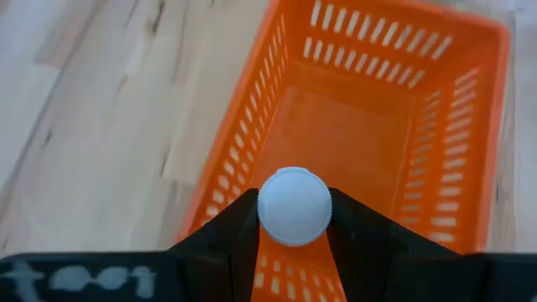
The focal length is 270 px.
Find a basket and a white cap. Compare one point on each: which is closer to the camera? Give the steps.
Basket: pixel (366, 103), depth ≈ 17.8 cm
White cap: pixel (294, 198), depth ≈ 9.6 cm
Comparison: 9.6 < 17.8
Closer: white cap
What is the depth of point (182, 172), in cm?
16.8
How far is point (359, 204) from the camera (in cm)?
8.8
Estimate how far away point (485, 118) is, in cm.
12.2
